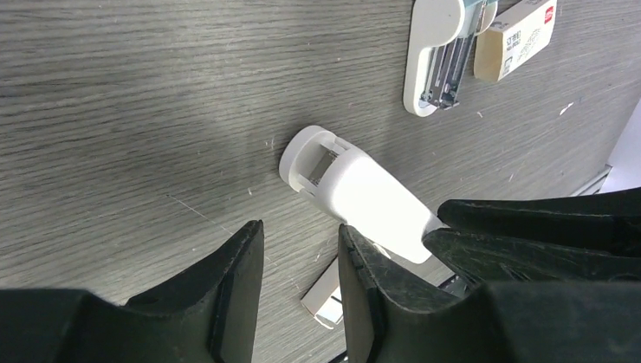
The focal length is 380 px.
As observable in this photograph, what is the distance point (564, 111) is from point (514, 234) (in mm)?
241

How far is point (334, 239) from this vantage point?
214mm

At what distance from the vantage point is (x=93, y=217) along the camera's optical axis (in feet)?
0.39

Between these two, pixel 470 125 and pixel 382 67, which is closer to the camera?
pixel 382 67

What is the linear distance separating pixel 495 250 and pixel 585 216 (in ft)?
0.14

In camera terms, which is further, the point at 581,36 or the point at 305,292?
the point at 581,36

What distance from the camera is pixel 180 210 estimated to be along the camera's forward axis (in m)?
0.14

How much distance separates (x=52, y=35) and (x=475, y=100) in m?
0.23

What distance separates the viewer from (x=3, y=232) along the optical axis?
10.4 cm

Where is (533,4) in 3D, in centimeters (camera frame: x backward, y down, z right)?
(-21.8, -10.1, 12.1)

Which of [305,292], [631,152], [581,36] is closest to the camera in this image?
[305,292]

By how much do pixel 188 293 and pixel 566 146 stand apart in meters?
0.46

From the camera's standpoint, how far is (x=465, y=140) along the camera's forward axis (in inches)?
10.32

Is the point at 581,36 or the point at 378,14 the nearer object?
the point at 378,14

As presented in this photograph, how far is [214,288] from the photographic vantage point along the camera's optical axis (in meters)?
0.08

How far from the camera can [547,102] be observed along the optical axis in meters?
0.33

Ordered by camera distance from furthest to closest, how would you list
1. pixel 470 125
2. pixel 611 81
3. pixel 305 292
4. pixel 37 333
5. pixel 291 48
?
pixel 611 81, pixel 470 125, pixel 305 292, pixel 291 48, pixel 37 333

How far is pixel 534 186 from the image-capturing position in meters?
0.41

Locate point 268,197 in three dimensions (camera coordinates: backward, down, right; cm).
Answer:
(-16.6, 0.7, -2.3)

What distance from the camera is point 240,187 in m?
0.15

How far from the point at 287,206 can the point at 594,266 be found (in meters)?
0.13

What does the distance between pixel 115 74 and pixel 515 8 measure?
0.22 meters

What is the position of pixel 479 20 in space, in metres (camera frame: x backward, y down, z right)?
(-0.169, -0.072, 0.070)
